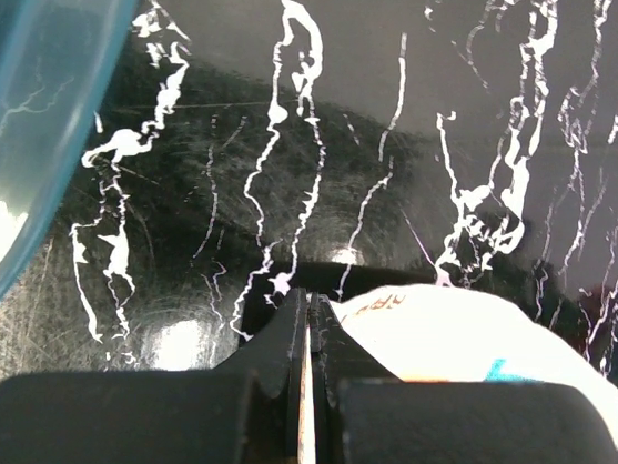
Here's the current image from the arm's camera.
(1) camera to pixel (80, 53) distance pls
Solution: roughly 140 mm
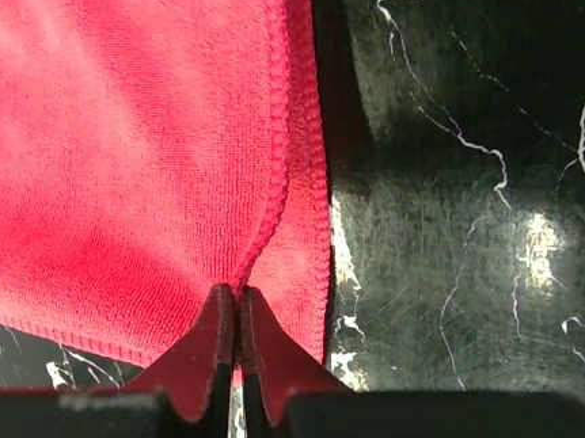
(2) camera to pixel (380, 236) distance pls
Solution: roughly 180 mm
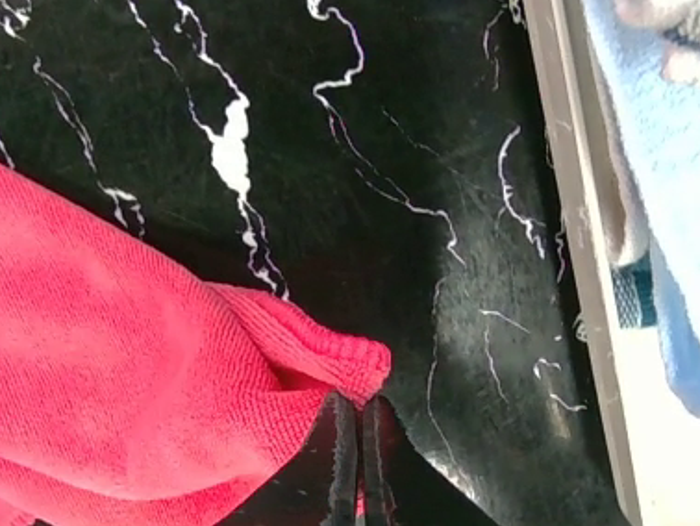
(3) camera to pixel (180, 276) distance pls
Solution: roughly 210 mm
